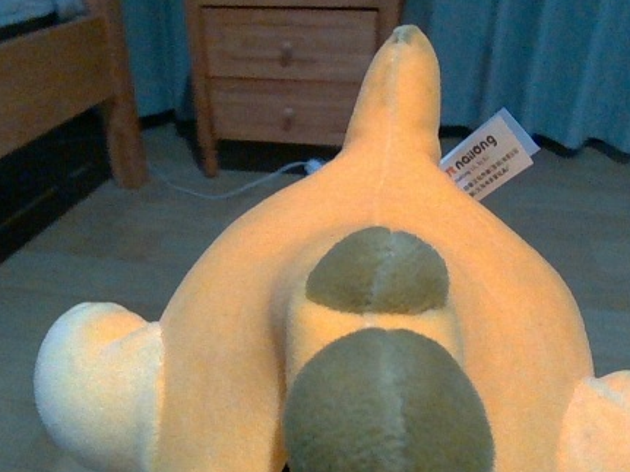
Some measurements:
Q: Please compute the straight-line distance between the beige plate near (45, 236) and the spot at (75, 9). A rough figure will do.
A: Can't see any beige plate
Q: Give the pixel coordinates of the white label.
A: (487, 151)
